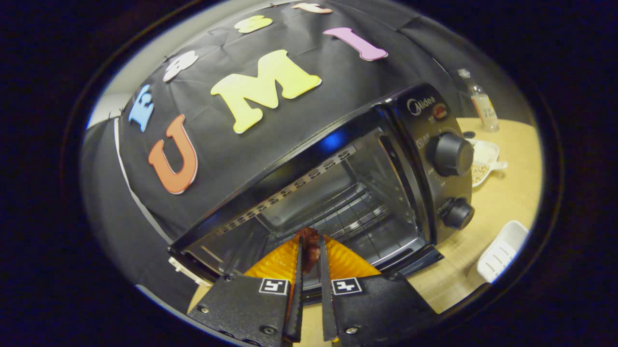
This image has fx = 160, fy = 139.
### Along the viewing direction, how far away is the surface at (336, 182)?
0.317m

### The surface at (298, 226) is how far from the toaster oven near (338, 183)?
0.133m

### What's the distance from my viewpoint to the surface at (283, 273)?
0.078m

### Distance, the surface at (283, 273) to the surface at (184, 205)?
0.659m

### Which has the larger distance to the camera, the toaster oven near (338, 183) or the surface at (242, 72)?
The surface at (242, 72)

